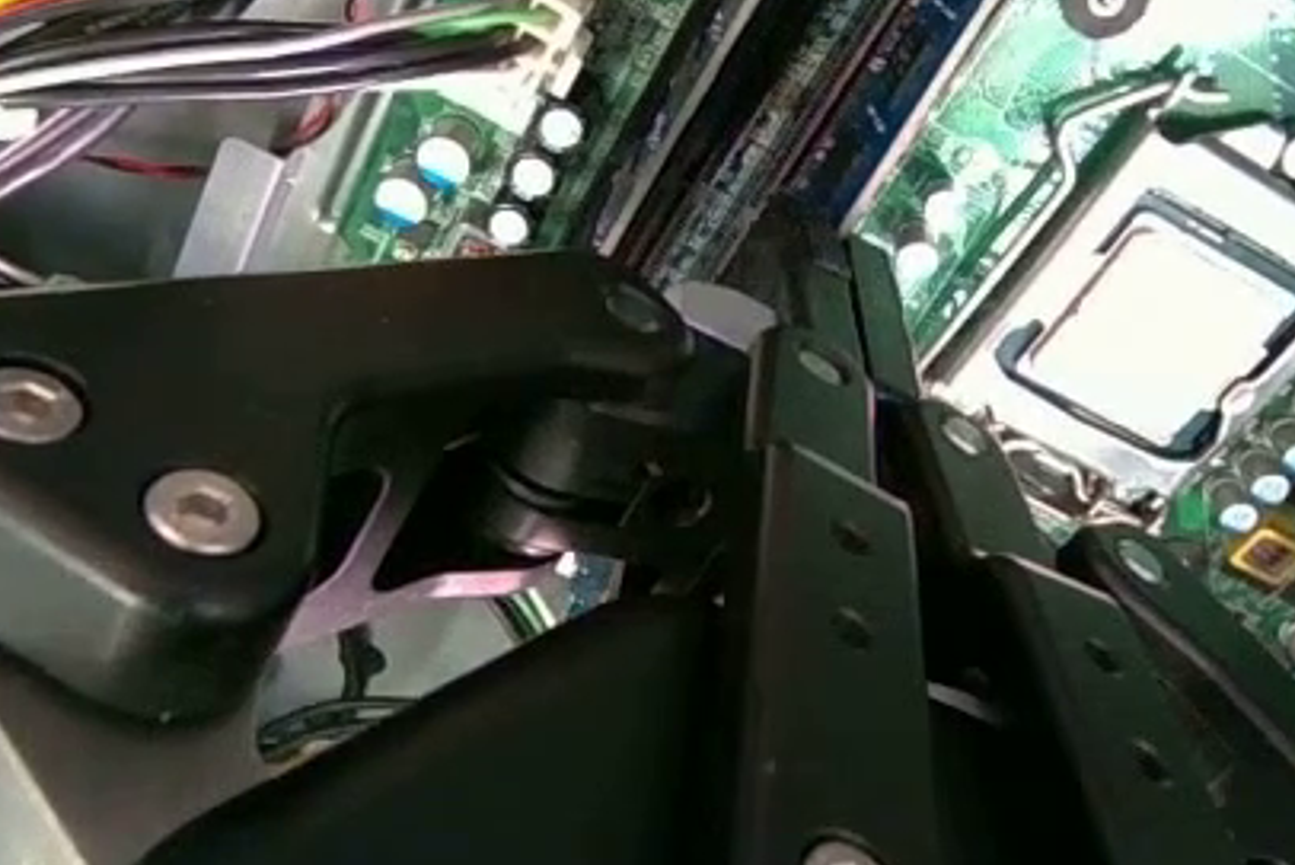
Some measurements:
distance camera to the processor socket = 19.1 cm
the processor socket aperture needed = 5.5 cm
